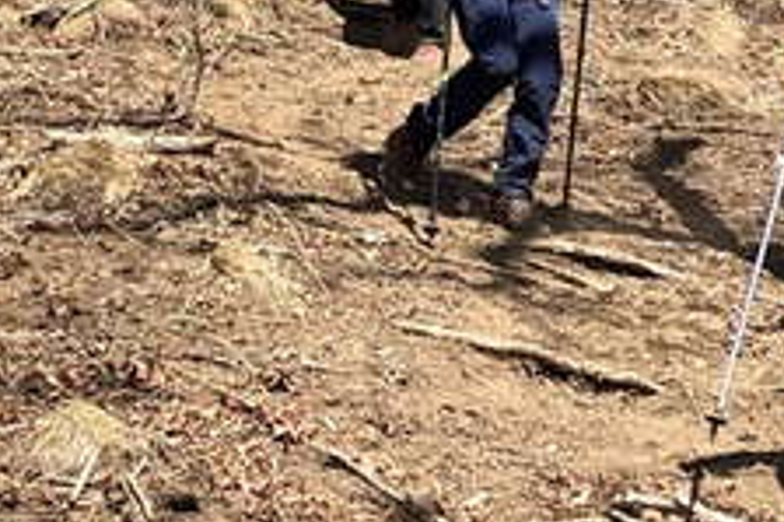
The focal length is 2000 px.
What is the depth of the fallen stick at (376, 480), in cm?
491.0
